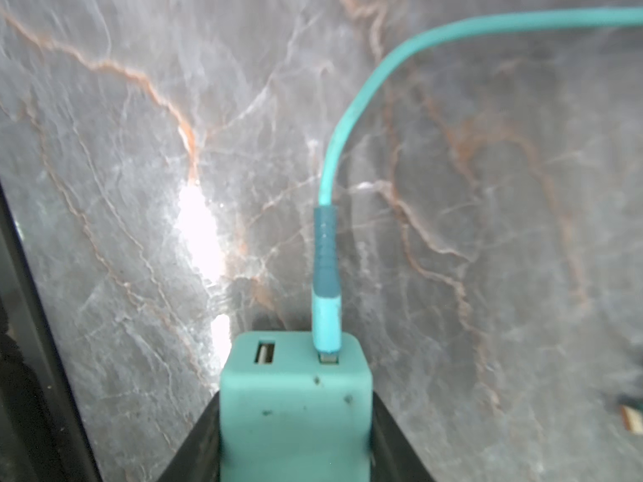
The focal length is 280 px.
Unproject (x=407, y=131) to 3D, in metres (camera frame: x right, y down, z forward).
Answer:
(0.026, -0.032, 0.092)

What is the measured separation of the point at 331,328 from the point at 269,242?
35 mm

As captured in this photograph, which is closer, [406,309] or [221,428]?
[221,428]

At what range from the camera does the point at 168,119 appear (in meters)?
0.085

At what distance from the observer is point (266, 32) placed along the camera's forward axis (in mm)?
84

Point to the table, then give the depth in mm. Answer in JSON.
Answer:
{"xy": [507, 225], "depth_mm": 100}

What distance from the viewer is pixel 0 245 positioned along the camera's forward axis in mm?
86

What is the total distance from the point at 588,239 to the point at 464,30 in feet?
0.248

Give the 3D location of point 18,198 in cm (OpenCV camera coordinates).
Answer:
(-10.2, -1.4, 8.5)

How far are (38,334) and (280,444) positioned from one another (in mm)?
95

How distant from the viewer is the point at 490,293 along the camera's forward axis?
103 millimetres

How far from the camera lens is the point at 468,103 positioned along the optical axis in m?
0.092

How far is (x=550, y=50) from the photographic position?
9.2 centimetres

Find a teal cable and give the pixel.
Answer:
[335,152]

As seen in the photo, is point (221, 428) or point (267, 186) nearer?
point (221, 428)

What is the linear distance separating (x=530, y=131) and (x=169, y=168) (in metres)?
0.116

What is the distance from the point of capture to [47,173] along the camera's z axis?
0.278 feet

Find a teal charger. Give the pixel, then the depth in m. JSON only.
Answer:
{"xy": [295, 415], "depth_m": 0.070}

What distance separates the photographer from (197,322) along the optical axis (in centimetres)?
9.6
